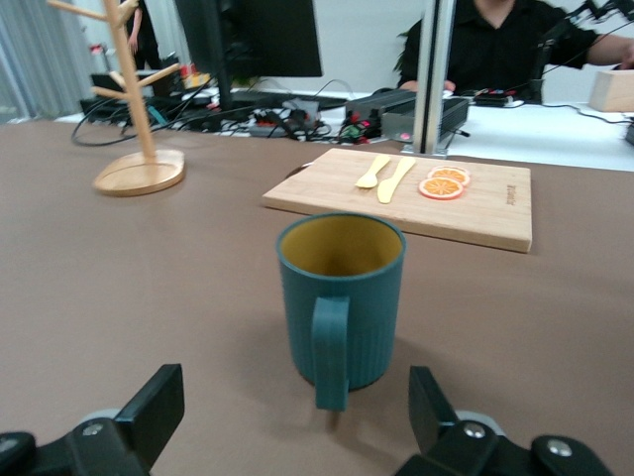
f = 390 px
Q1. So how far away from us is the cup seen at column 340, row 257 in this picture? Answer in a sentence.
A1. The z-distance from the camera to the cup seen at column 340, row 257 is 11.4 inches.

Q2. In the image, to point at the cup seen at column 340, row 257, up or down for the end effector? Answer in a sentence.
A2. To face the cup seen at column 340, row 257 head-on, the arm should shift in its camera frame up.

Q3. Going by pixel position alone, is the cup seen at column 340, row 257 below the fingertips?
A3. No.

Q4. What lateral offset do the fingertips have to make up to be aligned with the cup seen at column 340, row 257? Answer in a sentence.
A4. Seen from the wrist camera, the cup seen at column 340, row 257 is offset from the fingertips by 1.0 inches right.

